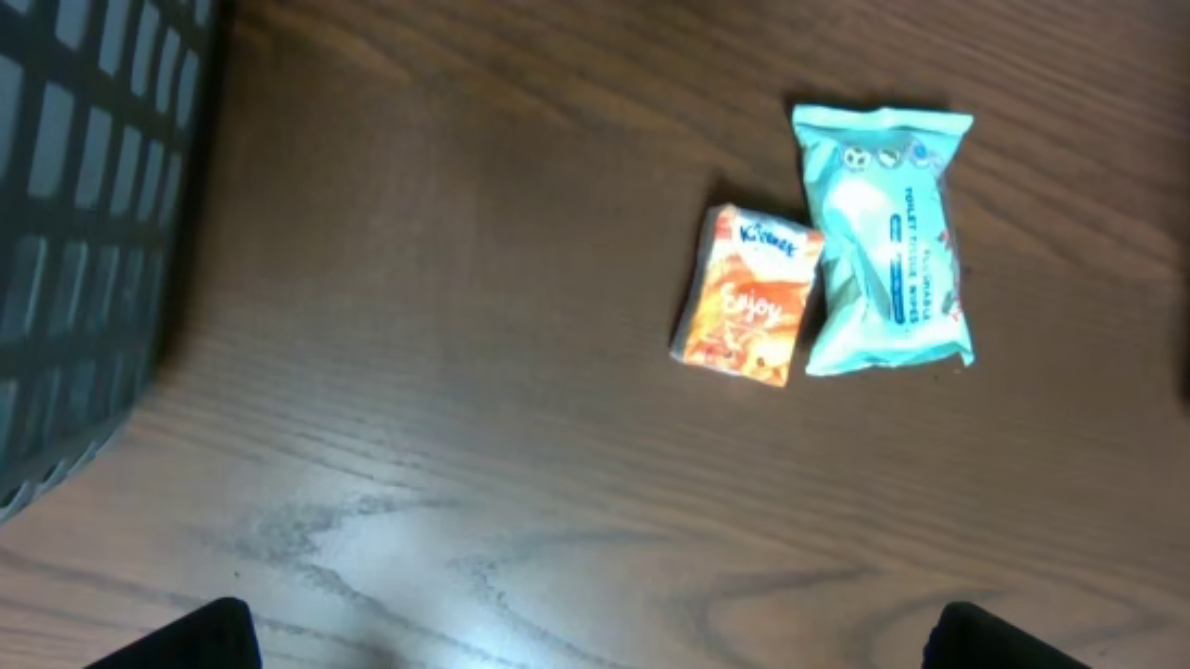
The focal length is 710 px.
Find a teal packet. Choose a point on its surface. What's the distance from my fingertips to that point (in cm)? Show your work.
Where the fingertips would meet: pixel (580, 642), depth ~ 9.5 cm
Teal packet: pixel (878, 153), depth ~ 31.0 cm
Ahead = object depth - fingertip depth = 31.0 - 9.5 = 21.5 cm
Right of the fingertips ~ 12.9 cm
Down from the fingertips ~ -14.0 cm
Straight-line distance = sqrt(ahead**2 + right**2 + down**2) = sqrt(21.5**2 + 12.9**2 + (-14.0)**2) = 28.7 cm
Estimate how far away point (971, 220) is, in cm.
35.9
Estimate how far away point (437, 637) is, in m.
0.342
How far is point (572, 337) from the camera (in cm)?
33.3
